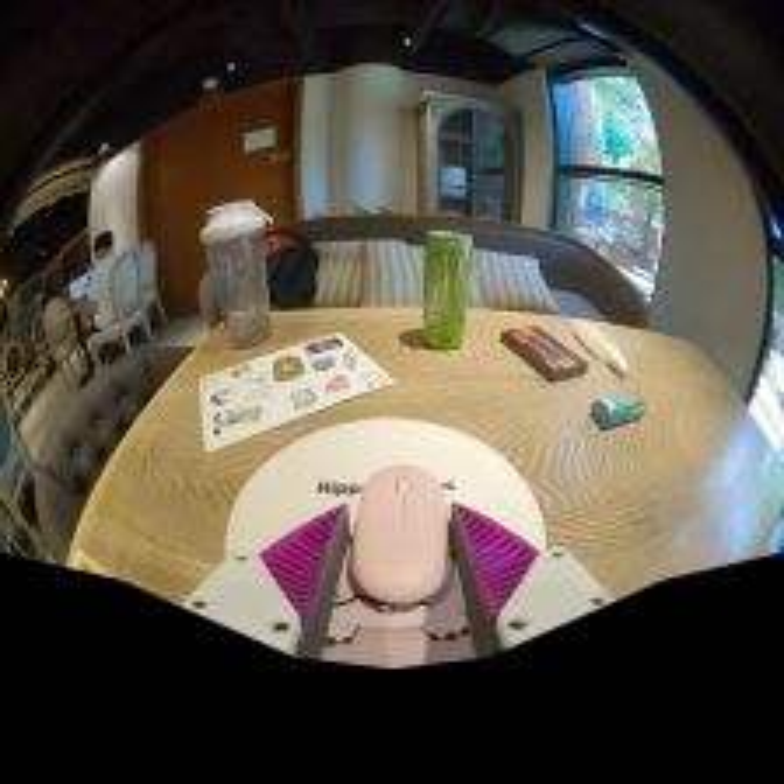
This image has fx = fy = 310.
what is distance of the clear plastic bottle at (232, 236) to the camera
about 317 millimetres
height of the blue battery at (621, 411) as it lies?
about 22 millimetres
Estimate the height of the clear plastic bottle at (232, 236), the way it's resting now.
about 205 millimetres
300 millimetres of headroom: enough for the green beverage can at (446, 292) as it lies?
yes
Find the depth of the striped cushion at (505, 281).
about 1089 millimetres
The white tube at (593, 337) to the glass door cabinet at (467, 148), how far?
about 2361 millimetres
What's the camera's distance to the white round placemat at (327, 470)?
about 239 millimetres
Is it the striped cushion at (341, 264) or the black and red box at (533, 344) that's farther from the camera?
the striped cushion
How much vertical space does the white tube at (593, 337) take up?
about 22 millimetres
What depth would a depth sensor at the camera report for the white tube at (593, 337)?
about 411 millimetres
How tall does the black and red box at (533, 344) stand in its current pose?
about 16 millimetres
